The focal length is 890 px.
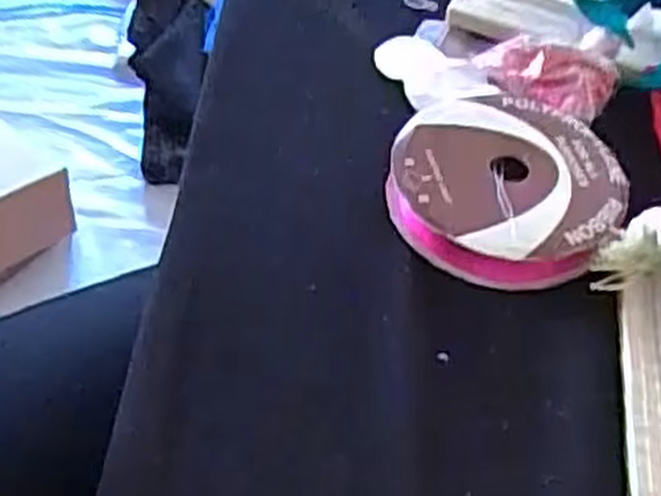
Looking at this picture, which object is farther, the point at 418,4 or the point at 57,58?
the point at 57,58

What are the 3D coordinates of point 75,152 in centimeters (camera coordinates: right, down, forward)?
(-33.4, -12.5, 115.3)

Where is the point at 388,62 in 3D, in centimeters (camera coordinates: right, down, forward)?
(3.0, -9.5, 45.5)

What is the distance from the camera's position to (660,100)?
0.420 m

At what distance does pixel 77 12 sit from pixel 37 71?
13.3 centimetres

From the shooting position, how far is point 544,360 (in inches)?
13.07

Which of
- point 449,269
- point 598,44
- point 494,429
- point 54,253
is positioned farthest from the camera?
point 54,253

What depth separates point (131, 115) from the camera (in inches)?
46.70

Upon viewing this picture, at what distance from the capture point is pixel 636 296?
1.127 feet

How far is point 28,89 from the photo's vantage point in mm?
1226

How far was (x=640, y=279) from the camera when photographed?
34.6 cm

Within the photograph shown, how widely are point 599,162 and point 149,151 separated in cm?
86.2

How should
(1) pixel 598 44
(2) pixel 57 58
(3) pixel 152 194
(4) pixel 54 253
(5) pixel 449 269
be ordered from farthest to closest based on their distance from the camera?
(2) pixel 57 58, (3) pixel 152 194, (4) pixel 54 253, (1) pixel 598 44, (5) pixel 449 269

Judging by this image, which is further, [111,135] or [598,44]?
[111,135]

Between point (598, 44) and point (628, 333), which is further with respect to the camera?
point (598, 44)

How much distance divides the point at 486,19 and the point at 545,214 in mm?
156

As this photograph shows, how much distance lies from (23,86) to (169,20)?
0.229 meters

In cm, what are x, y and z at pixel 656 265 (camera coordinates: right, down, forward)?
(12.6, 0.7, 34.5)

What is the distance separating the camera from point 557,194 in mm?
363

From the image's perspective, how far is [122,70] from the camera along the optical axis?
4.057ft

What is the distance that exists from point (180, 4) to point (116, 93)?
15.0 cm

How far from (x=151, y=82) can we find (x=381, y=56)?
803 mm

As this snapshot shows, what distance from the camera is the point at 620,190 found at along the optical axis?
37.3 cm
